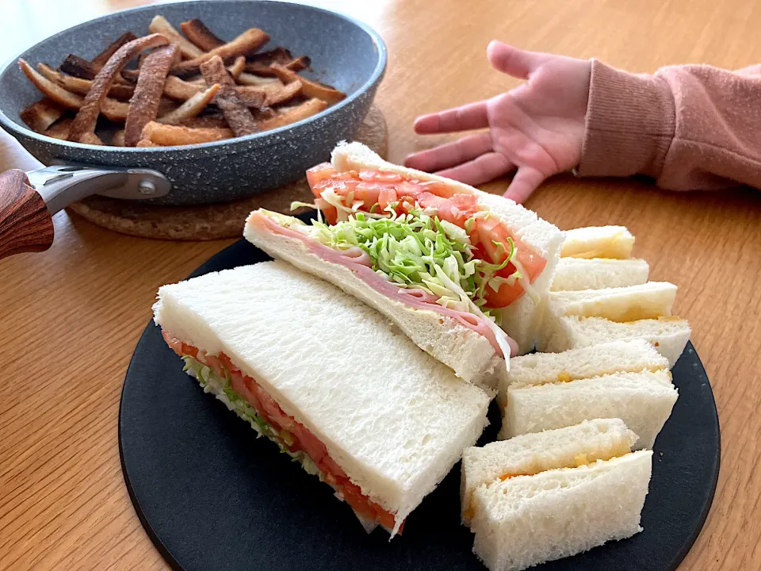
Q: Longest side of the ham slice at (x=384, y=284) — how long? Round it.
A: Approximately 11 cm
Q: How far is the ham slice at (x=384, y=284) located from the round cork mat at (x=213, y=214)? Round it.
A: Approximately 11 cm
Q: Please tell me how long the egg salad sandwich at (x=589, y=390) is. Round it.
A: Approximately 6 cm
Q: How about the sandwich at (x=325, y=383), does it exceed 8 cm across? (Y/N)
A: N
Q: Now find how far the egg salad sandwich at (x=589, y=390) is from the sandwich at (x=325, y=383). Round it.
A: Approximately 9 cm
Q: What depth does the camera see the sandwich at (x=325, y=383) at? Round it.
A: Approximately 28 cm
